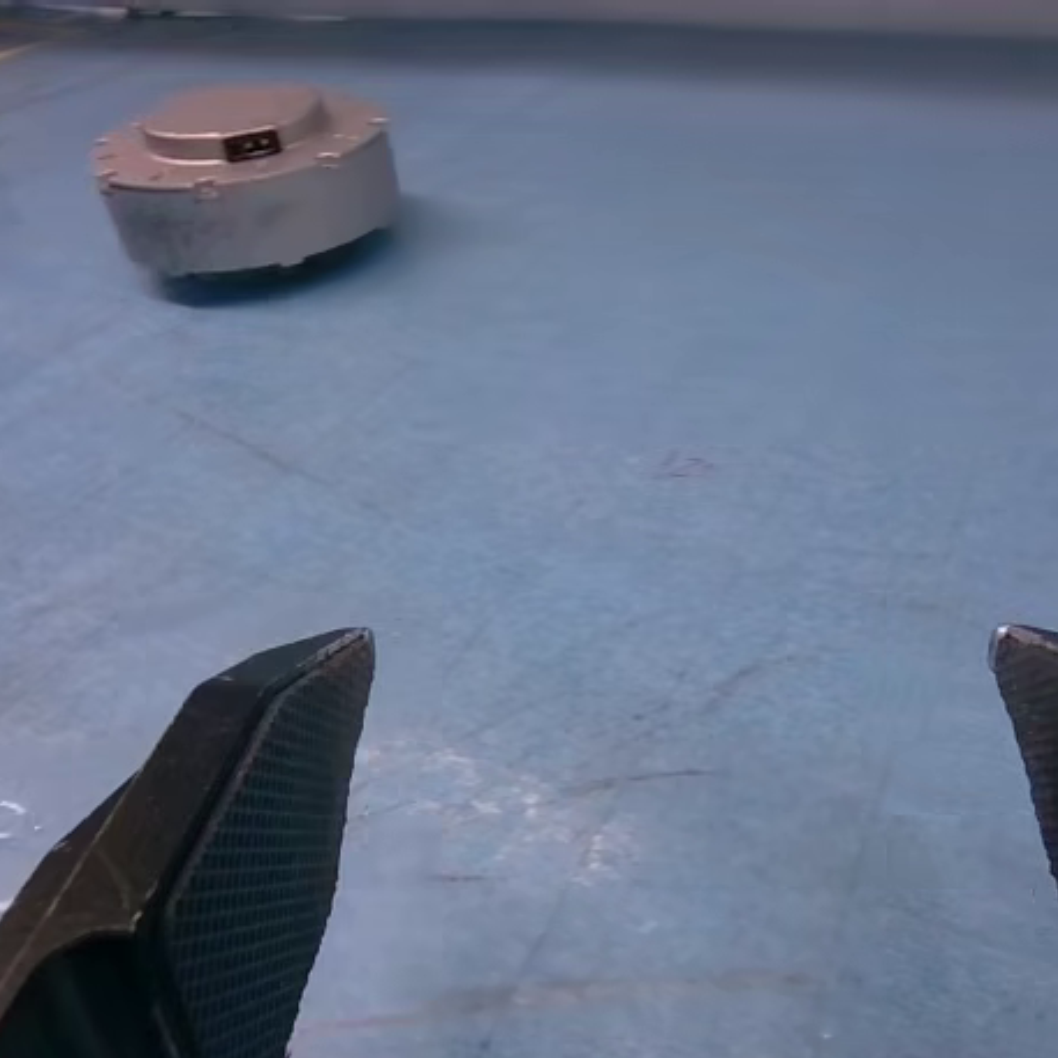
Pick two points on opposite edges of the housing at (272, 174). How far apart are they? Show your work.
Real span ≈ 9.5 cm
Edges: (100, 192), (393, 163)
Span in the image = √((393 − 100)² + (192 − 163)²) = 294 px
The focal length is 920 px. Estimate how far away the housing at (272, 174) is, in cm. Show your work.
Depth = focal length × real span ÷ span in the image = 920 × 9.5 ÷ 294 = 29.7 cm
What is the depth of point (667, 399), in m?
0.25
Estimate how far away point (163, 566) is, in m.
0.21
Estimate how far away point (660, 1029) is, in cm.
12.4
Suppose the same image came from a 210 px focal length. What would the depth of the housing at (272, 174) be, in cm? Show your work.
Depth = focal length × real span ÷ span in the image = 210 × 9.5 ÷ 294 = 6.8 cm
